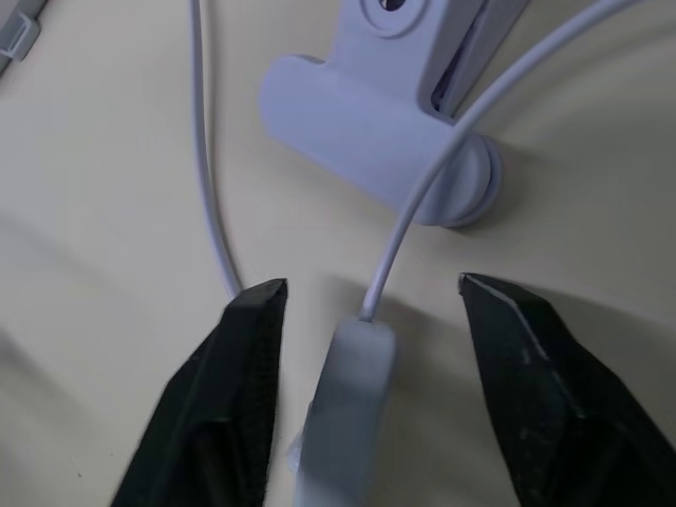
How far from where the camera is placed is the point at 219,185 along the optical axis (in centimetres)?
15.0

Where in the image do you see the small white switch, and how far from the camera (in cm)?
(349, 391), 9.2 cm

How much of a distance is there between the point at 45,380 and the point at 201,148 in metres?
0.12

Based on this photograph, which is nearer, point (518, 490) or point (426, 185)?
point (518, 490)

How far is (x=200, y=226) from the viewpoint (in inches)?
5.93

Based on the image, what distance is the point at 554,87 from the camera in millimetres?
106

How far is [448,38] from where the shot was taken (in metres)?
0.10

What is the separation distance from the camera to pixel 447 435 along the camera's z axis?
9.8 cm

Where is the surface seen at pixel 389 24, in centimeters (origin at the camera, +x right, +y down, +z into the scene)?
(1.4, -5.6, 10.1)

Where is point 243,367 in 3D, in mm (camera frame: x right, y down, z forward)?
(-14, 18, 67)

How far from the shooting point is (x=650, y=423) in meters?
0.06

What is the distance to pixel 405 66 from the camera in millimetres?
101

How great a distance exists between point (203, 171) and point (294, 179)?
0.127 ft

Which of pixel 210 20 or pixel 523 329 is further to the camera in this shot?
pixel 210 20

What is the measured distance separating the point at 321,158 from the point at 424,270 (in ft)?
0.14

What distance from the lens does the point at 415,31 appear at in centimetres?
9.7

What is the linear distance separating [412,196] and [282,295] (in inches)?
1.56
